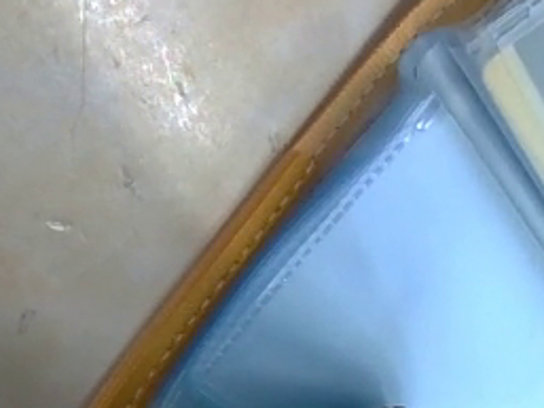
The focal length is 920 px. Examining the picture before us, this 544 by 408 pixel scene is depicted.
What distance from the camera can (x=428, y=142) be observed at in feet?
0.444

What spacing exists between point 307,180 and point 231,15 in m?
0.025

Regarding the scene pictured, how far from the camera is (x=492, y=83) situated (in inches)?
5.29

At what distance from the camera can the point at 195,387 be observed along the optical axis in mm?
127

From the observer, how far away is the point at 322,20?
13.1cm

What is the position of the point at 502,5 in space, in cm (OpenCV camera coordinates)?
(3.3, -2.8, 13.1)

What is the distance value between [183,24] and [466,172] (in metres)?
0.049

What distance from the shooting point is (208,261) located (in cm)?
12.8

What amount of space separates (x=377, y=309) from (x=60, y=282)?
47mm

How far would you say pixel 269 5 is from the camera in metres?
0.126

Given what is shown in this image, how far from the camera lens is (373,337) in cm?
14.0

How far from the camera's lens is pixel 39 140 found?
0.113m

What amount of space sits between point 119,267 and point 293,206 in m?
0.026

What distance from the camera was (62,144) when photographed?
0.377 ft

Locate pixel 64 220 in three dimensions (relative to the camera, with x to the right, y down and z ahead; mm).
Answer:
(-25, 2, 117)

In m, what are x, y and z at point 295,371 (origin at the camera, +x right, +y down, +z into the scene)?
(0.004, 0.025, 0.134)

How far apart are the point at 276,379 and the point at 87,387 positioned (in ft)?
0.087
